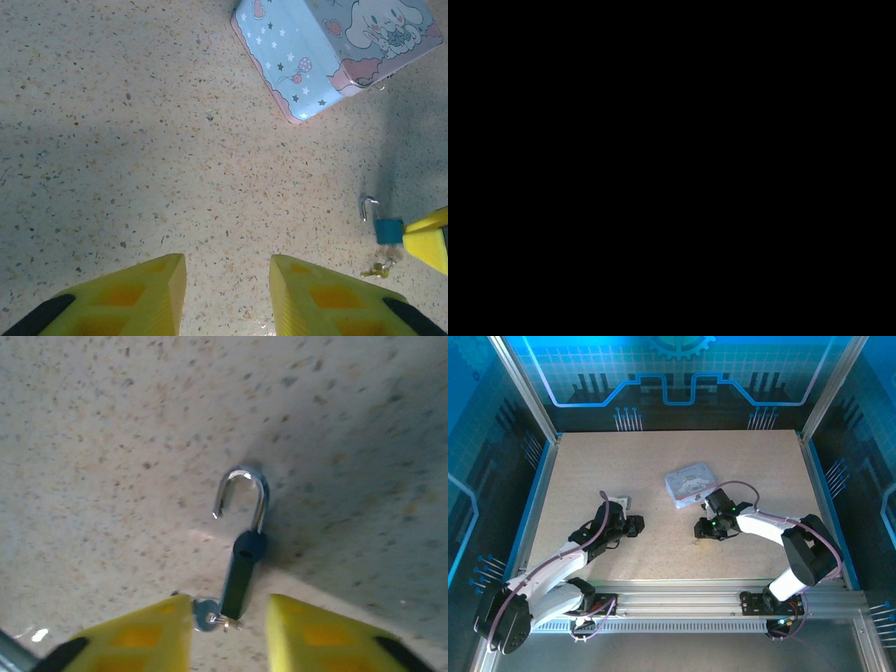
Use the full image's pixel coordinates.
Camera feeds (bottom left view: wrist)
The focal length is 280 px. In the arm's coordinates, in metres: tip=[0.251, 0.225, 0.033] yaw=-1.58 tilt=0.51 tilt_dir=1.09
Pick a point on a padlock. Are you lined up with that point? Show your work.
Padlock: at (242, 570)
Where the gripper would land: (243, 591)
Gap right in the image ≈ 0.000 m
Gap up in the image ≈ 0.009 m
Image right, in the arm's axes = (cos(yaw), sin(yaw)) = (cos(-1.58), sin(-1.58)) = (-0.009, -1.000)
Image up, in the arm's axes = (-sin(yaw), cos(yaw)) = (1.000, -0.009)
Move = gap right · image right + gap up · image up = 0.000 · (-0.009, -1.000) + 0.009 · (1.000, -0.009) = (0.009, 0.000) m
Goal = tip + move = (0.251, 0.225) + (0.009, 0.000) = (0.260, 0.225) m
Distance to move = √(0.009² + 0.000²) = 0.009 m
Lined up (within 0.02 m)? 0.009 < 0.02, so yes
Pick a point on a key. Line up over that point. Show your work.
Key: at (204, 618)
Where the gripper would land: (243, 591)
Gap right in the image ≈ -0.025 m
Gap up in the image ≈ -0.026 m
Image right, in the arm's axes = (cos(yaw), sin(yaw)) = (cos(-1.58), sin(-1.58)) = (-0.009, -1.000)
Image up, in the arm's axes = (-sin(yaw), cos(yaw)) = (1.000, -0.009)
Move = gap right · image right + gap up · image up = -0.025 · (-0.009, -1.000) + (-0.026) · (1.000, -0.009) = (-0.026, 0.025) m
Goal = tip + move = (0.251, 0.225) + (-0.026, 0.025) = (0.225, 0.250) m
Distance to move = √((-0.026)² + 0.025²) = 0.036 m
Already lined up (within 0.02 m)? 0.036 ≥ 0.02, so no
